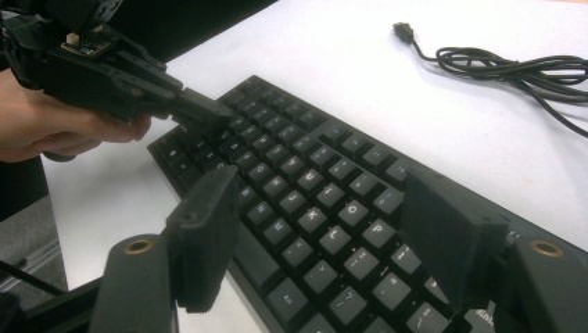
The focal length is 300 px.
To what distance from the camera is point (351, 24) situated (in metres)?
0.382

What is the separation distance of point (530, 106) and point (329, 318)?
0.698ft

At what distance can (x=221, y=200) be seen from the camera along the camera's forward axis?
0.264ft

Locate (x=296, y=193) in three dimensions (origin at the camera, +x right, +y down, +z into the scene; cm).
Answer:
(0.2, 1.7, 19.1)

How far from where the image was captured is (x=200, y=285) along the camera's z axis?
0.070 m

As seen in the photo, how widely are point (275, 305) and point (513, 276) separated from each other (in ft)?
0.372

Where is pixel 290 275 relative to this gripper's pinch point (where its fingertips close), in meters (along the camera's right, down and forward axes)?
(-0.010, 0.052, 0.049)

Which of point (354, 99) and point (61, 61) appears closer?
point (61, 61)

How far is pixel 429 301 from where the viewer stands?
0.135 meters

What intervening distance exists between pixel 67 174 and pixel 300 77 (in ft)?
0.851

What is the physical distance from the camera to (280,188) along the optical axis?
197 millimetres

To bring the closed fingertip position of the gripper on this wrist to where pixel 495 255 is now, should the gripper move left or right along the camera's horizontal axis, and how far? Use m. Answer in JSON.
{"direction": "right", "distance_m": 0.037}

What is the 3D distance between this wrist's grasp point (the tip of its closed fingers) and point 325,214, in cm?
7.4

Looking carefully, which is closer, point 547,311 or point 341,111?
point 547,311

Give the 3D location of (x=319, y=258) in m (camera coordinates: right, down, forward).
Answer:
(0.014, 0.050, 0.163)

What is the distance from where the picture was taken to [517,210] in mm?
172

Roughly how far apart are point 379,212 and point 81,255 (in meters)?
0.221

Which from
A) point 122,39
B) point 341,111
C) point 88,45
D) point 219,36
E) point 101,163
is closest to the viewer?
point 88,45

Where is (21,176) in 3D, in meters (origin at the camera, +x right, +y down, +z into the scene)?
(-1.022, 0.039, 1.124)

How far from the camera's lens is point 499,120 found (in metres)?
0.220

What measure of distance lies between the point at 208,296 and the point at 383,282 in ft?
0.321

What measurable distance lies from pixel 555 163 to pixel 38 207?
5.570 ft

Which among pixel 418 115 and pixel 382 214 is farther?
pixel 418 115

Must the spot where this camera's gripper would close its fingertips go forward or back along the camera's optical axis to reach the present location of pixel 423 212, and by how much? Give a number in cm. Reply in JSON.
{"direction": "back", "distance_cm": 2.5}

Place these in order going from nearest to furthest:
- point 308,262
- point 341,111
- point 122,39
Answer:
point 308,262 → point 122,39 → point 341,111

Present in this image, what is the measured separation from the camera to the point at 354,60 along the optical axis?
0.322m

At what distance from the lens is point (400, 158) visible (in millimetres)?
191
